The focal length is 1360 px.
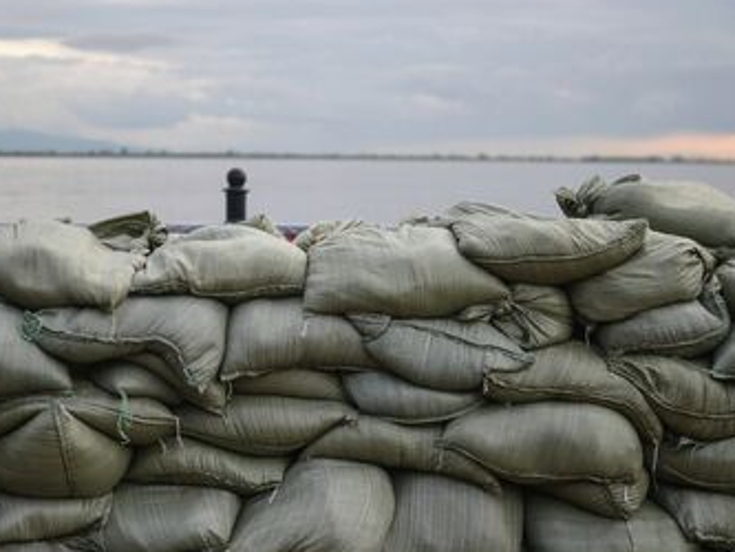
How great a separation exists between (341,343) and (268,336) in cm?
17

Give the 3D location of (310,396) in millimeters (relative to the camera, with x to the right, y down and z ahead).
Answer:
(-133, 278, 3140)

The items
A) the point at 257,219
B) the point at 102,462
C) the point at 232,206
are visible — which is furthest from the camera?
the point at 232,206

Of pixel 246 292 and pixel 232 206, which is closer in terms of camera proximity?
pixel 246 292

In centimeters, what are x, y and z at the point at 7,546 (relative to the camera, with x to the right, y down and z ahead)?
(-80, 60, 299)

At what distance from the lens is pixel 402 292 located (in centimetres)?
311

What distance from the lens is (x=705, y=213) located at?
11.6ft

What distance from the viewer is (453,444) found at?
3091 millimetres

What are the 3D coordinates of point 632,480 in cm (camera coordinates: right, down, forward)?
(60, 46, 312)

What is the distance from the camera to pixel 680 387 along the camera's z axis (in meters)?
3.15

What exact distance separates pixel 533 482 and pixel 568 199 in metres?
0.92

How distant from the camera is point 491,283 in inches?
124

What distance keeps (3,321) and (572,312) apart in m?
1.32

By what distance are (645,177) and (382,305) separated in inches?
38.3

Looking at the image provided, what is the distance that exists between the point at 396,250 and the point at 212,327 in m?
0.46

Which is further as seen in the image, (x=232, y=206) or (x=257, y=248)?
(x=232, y=206)

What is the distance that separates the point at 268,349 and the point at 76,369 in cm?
44

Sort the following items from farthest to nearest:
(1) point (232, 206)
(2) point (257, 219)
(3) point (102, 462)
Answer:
(1) point (232, 206), (2) point (257, 219), (3) point (102, 462)

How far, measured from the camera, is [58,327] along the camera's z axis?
2972 millimetres

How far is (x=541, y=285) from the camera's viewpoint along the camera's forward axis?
3210 mm

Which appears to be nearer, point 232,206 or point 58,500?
point 58,500

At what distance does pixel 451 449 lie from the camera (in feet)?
10.2

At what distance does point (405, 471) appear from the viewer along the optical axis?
3178 millimetres
